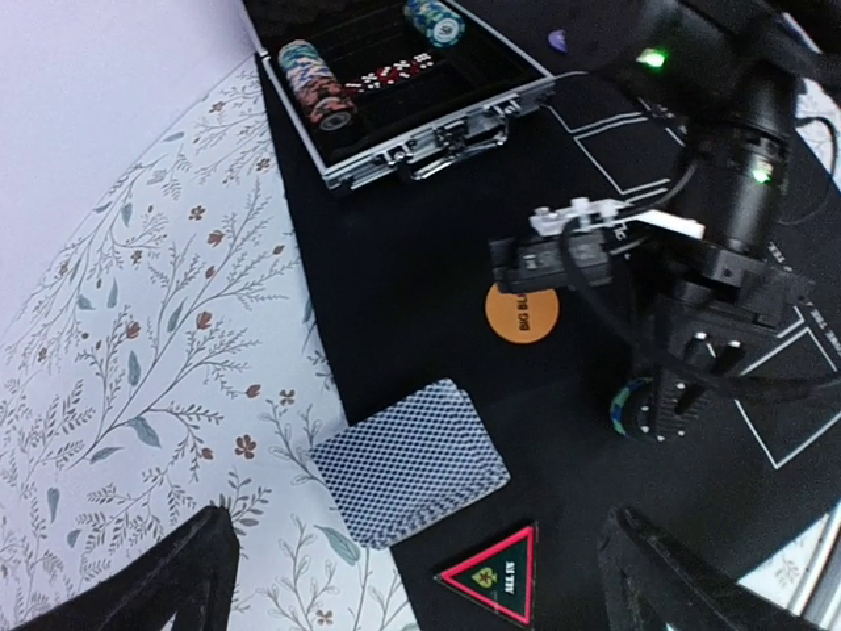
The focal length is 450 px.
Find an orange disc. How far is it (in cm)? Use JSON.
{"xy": [521, 318], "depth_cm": 28.6}
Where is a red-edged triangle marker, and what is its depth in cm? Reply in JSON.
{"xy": [497, 577], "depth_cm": 22.6}
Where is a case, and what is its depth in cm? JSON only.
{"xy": [418, 125], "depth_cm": 31.1}
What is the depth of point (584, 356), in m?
0.27
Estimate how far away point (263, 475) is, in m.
0.27
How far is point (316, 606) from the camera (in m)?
0.23
